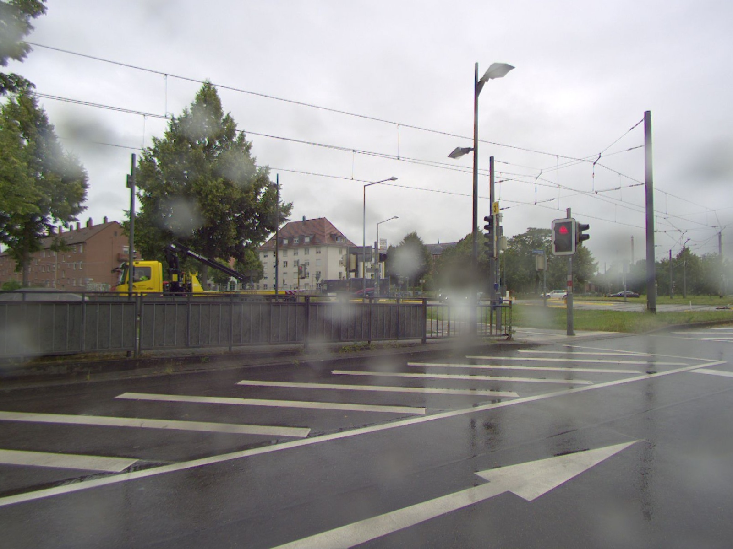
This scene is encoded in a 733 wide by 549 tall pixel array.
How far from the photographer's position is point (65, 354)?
6.26 metres

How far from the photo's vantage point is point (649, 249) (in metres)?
20.1

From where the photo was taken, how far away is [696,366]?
8034 mm

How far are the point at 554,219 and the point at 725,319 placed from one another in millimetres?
8884

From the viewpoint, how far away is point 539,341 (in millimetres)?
10898

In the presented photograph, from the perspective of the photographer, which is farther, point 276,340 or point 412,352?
point 412,352

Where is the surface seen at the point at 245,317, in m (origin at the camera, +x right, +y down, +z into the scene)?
(-2.08, 0.72, 7.63)

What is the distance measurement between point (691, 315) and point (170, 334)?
1678 cm

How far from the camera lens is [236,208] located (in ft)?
107

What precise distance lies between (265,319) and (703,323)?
586 inches

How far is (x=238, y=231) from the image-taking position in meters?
32.0

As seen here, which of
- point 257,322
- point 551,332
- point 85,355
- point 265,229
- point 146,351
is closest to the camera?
point 85,355

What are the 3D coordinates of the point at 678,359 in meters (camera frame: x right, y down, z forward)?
(5.74, 1.52, 8.57)

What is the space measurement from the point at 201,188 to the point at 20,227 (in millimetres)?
10679

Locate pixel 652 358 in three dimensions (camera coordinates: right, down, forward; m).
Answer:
(5.38, 1.53, 8.76)

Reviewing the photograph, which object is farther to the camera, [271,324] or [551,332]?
[551,332]

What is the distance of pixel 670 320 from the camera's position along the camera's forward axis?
14567mm

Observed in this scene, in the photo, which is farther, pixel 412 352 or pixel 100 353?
pixel 412 352

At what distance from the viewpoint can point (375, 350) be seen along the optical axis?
8835 mm

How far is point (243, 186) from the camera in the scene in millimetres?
30664

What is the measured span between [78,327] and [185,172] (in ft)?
83.7

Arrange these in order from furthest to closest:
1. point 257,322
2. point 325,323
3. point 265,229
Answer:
1. point 265,229
2. point 325,323
3. point 257,322

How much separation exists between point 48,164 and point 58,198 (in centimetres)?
179
